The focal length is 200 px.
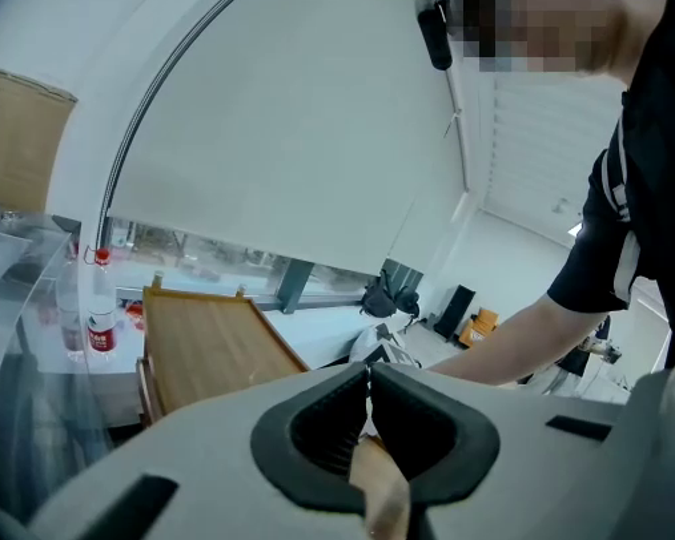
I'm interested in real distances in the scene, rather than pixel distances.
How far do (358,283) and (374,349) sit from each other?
5.865ft

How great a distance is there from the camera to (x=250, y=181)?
67.8 centimetres

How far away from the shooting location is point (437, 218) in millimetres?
2451

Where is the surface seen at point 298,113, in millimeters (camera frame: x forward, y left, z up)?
(657, 164, 598)

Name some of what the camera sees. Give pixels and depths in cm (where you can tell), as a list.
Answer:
- shelf [213,345]: 37.2 cm
- red-labelled bottle [100,325]

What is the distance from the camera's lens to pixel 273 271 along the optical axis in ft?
4.03

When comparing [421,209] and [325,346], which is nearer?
[325,346]

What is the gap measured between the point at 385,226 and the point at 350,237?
41.2cm

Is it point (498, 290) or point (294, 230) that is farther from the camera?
point (498, 290)

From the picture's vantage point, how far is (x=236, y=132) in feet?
1.82

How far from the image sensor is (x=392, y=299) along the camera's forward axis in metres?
1.95

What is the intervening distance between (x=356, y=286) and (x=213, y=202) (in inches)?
62.48

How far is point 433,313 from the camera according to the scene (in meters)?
3.63

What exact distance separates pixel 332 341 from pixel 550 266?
4308mm

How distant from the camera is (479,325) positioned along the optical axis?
3139mm

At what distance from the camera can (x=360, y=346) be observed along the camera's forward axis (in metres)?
1.25

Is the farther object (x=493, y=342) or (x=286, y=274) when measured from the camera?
(x=286, y=274)

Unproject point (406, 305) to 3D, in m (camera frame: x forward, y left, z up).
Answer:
(2.478, -0.885, -0.463)
